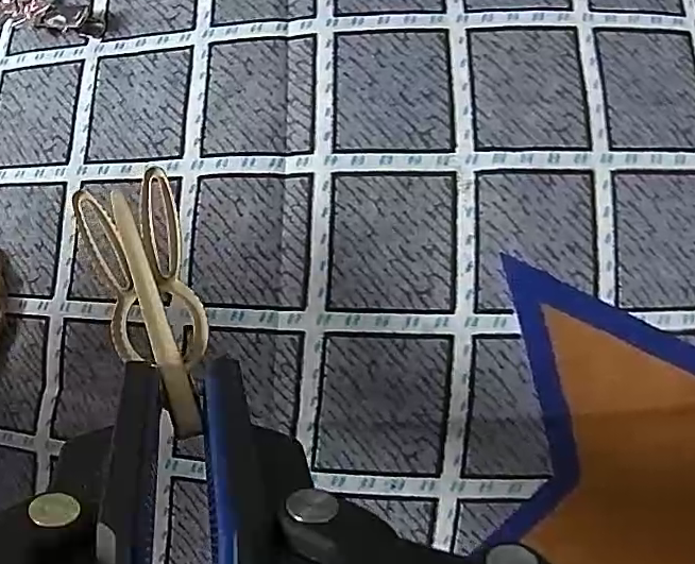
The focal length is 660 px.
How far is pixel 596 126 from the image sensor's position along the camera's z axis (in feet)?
0.55

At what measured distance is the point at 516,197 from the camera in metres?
0.17

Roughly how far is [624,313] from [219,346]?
4.26 inches

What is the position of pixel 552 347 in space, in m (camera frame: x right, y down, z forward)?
(0.053, 0.017, 0.163)

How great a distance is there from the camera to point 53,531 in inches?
2.67

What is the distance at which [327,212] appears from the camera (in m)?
0.17

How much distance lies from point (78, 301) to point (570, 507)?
149 mm

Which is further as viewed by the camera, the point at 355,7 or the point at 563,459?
the point at 355,7

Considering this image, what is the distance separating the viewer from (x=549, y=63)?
0.17 metres

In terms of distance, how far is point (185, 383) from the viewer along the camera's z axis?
0.402 ft

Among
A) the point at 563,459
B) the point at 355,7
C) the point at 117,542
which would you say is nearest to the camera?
the point at 117,542

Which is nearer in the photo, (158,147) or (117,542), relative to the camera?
(117,542)

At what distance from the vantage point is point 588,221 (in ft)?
0.55

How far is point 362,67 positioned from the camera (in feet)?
0.58

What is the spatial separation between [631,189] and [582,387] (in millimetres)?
53

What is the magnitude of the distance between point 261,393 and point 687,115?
142mm

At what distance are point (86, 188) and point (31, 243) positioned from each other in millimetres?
25

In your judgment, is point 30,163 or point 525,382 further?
point 30,163

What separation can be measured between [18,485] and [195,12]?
158 millimetres

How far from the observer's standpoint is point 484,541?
159mm

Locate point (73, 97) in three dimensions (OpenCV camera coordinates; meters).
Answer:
(-0.086, -0.059, 0.189)

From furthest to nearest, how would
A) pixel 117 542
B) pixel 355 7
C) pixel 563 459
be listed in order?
pixel 355 7 > pixel 563 459 > pixel 117 542

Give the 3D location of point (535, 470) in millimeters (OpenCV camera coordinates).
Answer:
(50, 48, 160)
